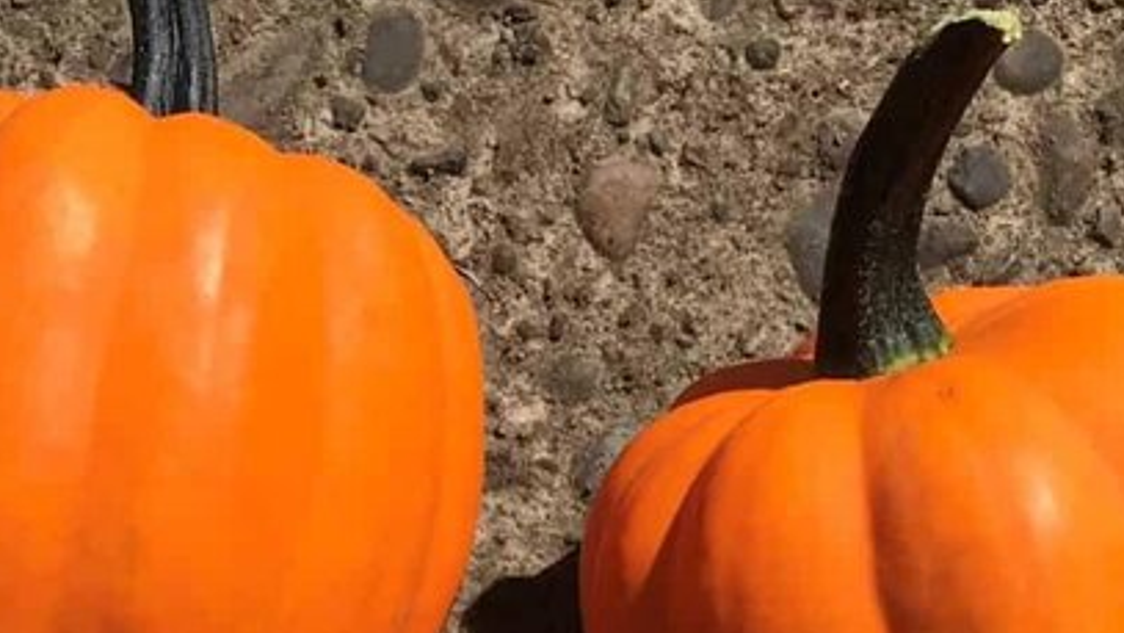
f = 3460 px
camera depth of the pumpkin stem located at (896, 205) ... 50.0cm
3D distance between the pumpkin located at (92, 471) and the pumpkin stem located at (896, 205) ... 12.5cm
